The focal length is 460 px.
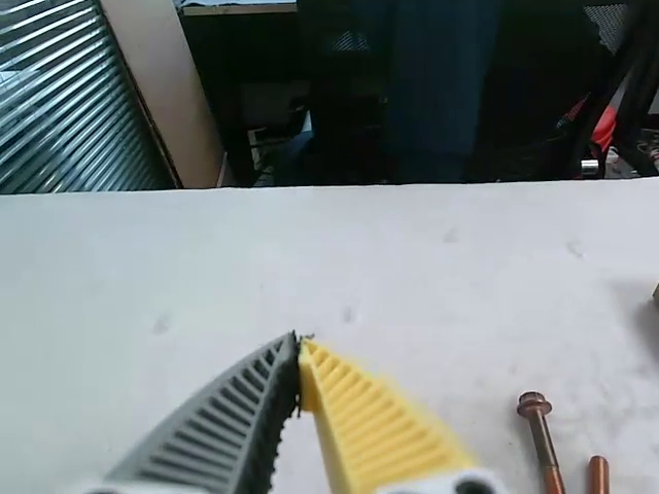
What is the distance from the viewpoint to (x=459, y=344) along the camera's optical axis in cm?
33.0

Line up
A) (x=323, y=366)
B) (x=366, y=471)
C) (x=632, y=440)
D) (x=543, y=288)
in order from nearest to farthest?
(x=366, y=471)
(x=323, y=366)
(x=632, y=440)
(x=543, y=288)

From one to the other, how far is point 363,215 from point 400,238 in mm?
52

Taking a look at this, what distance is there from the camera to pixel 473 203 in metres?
0.454

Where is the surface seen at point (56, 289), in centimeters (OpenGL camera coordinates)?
(-25.9, -3.8, -43.9)

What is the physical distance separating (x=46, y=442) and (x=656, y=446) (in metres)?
0.381

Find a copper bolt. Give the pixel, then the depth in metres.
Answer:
[541, 446], 0.263 metres

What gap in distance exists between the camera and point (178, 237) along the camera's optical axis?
48.0 centimetres

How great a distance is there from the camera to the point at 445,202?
0.462 m

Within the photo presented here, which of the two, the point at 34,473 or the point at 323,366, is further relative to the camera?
the point at 34,473

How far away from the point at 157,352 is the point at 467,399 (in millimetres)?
234

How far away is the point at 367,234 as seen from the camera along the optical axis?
1.439ft

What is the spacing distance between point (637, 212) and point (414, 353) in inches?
10.02

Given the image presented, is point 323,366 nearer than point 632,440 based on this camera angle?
Yes

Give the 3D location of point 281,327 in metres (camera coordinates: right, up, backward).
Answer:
(-0.039, -0.062, -0.366)

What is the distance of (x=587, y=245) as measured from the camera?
39.1 cm

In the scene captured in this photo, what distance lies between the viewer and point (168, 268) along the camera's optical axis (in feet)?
1.453

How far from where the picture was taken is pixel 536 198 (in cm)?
44.8
